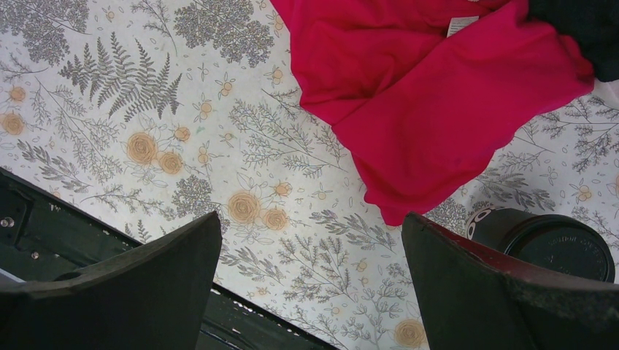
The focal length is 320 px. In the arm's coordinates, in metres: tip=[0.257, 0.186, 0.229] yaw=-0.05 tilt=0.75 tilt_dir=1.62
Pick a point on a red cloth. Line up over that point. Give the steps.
Red cloth: at (426, 98)
Going straight down, the gripper lands at: (332, 170)
Offset right in the image ≈ 0.099 m
Offset up in the image ≈ 0.078 m
Image right, in the arm's axes = (cos(yaw), sin(yaw)) = (cos(-0.05), sin(-0.05)) = (0.999, -0.050)
Image up, in the arm's axes = (-sin(yaw), cos(yaw)) = (0.050, 0.999)
Move = offset right × image right + offset up × image up = 0.099 × (0.999, -0.050) + 0.078 × (0.050, 0.999) = (0.103, 0.073) m
Goal = tip + move = (0.257, 0.186) + (0.103, 0.073) = (0.360, 0.259) m
Length of the move = √(0.103² + 0.073²) = 0.126 m
Lined up to begin with (within 0.02 m)? 0.126 ≥ 0.02, so no
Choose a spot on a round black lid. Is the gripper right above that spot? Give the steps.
Round black lid: at (563, 249)
Going straight down, the gripper lands at: (332, 170)
Offset right in the image ≈ 0.188 m
Offset up in the image ≈ -0.052 m
Image right, in the arm's axes = (cos(yaw), sin(yaw)) = (cos(-0.05), sin(-0.05)) = (0.999, -0.050)
Image up, in the arm's axes = (-sin(yaw), cos(yaw)) = (0.050, 0.999)
Move = offset right × image right + offset up × image up = 0.188 × (0.999, -0.050) + (-0.052) × (0.050, 0.999) = (0.185, -0.061) m
Goal = tip + move = (0.257, 0.186) + (0.185, -0.061) = (0.442, 0.125) m
Length of the move = √(0.185² + (-0.061)²) = 0.195 m
Lined up (within 0.02 m)? 0.195 ≥ 0.02, so no
